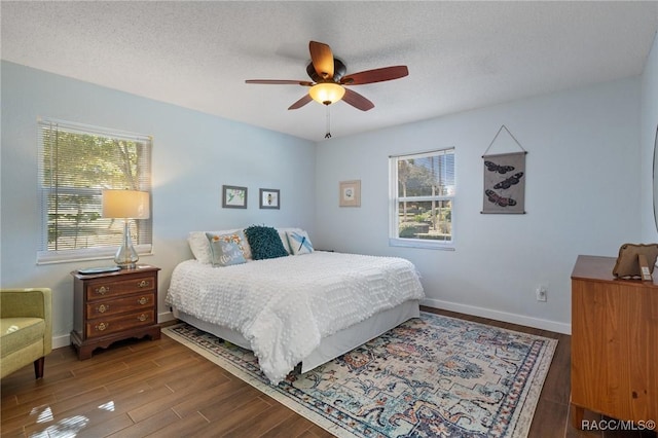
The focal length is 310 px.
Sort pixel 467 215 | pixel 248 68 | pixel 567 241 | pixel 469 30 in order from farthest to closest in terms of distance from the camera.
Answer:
1. pixel 467 215
2. pixel 567 241
3. pixel 248 68
4. pixel 469 30

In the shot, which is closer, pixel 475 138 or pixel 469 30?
pixel 469 30

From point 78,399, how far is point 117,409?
0.34 m

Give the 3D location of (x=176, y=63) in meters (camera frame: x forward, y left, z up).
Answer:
(2.60, 1.26, 1.29)

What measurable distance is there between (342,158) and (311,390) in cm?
358

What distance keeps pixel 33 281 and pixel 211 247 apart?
4.88 ft

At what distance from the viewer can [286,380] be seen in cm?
228

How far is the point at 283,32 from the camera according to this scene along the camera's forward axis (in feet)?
7.06

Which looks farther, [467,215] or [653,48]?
[467,215]

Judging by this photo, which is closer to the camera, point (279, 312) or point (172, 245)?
point (279, 312)

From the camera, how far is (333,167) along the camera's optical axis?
514cm

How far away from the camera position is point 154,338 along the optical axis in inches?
120

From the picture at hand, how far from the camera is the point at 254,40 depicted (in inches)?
88.7

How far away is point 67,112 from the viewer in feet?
9.58

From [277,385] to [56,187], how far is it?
267 cm

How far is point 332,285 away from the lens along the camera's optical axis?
2547 mm

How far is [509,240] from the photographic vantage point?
11.5ft

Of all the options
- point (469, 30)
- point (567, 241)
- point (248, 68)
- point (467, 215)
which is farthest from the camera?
point (467, 215)

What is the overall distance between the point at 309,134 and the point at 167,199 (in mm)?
2305

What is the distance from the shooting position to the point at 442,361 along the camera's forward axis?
2574mm

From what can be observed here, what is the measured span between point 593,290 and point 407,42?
6.43 ft

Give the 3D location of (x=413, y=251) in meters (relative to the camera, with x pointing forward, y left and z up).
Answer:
(4.24, -1.15, -0.44)

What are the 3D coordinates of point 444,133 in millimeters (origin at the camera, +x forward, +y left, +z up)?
(3959, -1458, 1082)
